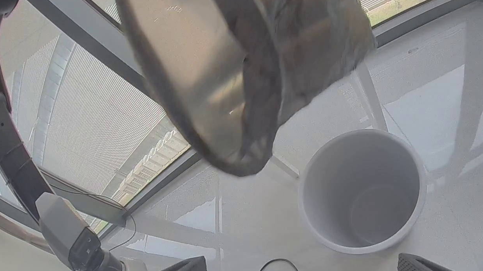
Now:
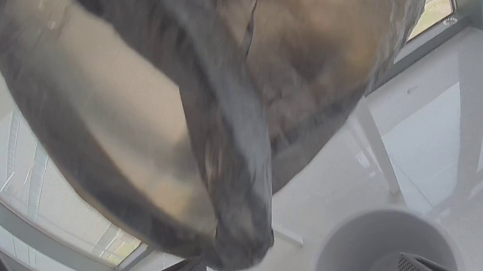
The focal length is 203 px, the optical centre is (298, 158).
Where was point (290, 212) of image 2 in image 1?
[291, 150]
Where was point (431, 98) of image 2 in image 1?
[429, 60]
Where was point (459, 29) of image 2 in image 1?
[468, 1]
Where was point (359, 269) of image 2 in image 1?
[344, 193]
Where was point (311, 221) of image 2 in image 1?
[308, 157]
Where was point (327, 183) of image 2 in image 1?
[325, 126]
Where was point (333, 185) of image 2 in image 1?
[330, 127]
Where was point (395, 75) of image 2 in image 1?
[399, 36]
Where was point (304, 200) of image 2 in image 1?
[303, 139]
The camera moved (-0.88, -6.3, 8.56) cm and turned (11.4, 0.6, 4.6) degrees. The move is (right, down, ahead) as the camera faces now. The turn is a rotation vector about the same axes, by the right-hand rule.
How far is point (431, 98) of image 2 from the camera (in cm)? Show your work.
Same point in image 1: (429, 60)
Lens distortion: too large to triangulate
Depth by eye ≈ 63.6 cm
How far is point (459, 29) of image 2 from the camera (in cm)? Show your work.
Same point in image 1: (468, 1)
Lens distortion: too large to triangulate
Depth by eye ≈ 68.9 cm
